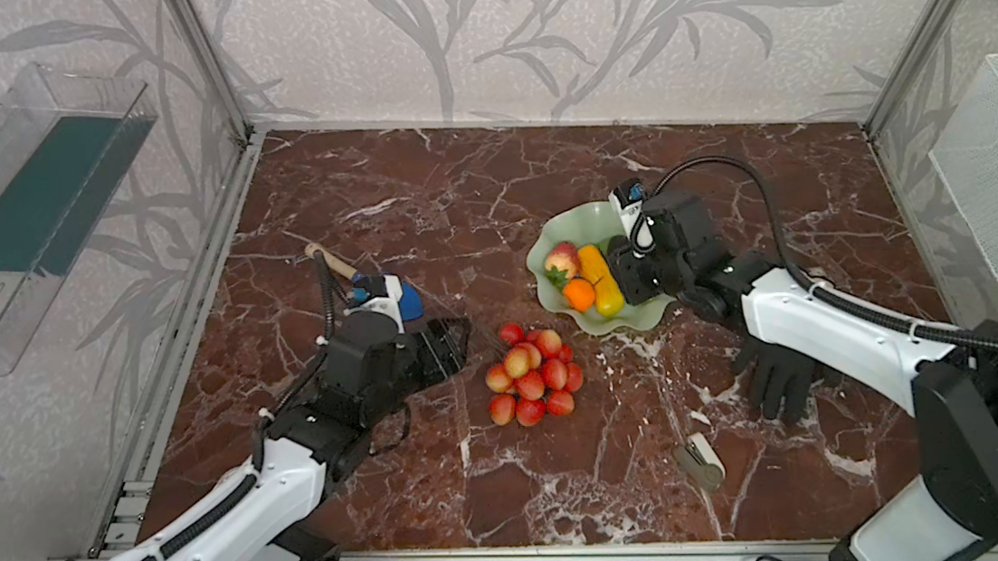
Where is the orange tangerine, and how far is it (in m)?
(578, 293), 0.975 m
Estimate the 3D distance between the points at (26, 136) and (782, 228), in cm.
105.3
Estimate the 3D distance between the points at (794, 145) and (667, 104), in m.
0.242
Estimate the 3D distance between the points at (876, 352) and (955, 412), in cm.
7.2
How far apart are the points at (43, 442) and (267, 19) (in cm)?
66.7
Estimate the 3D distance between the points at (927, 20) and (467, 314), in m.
0.874
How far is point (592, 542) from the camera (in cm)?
80.1
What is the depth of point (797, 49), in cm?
116.3
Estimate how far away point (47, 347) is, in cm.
79.3
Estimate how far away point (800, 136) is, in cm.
123.9
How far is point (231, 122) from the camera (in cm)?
123.3
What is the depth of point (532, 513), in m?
0.819
